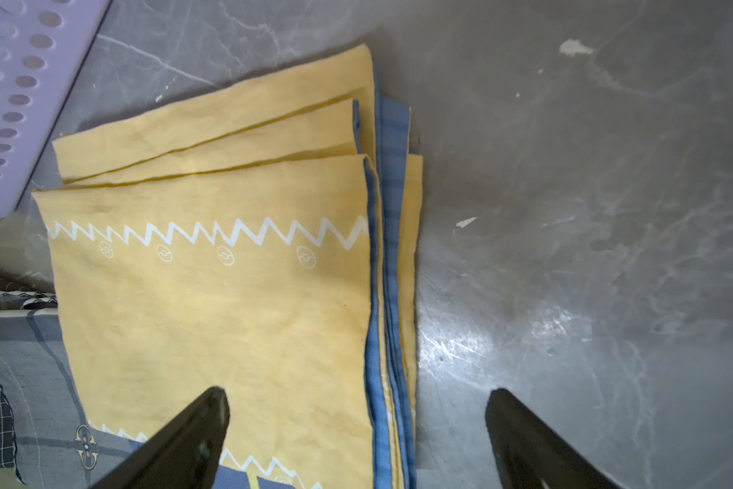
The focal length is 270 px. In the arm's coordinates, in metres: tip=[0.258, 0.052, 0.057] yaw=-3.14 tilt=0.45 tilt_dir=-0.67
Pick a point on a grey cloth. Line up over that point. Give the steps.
Grey cloth: pixel (65, 455)
Going straight down, the gripper lands at: (374, 354)
Offset right in the picture ~ -0.329 m
Offset up in the picture ~ -0.185 m
Picture right, in the arm's axes = (cos(yaw), sin(yaw)) = (cos(-3.14), sin(-3.14)) = (-1.000, -0.002)
Picture up, in the arm's axes = (-sin(yaw), cos(yaw)) = (0.002, -1.000)
Move = offset right * picture right + offset up * picture up = -0.329 * (-1.000, -0.002) + (-0.185) * (0.002, -1.000) = (0.329, 0.186) m
Target = tip + move = (0.258, 0.052) + (0.329, 0.186) = (0.587, 0.238) m
Length of the move = sqrt(0.329**2 + 0.186**2) = 0.378 m
Lined up to begin with (within 0.02 m)? 0.378 >= 0.02, so no
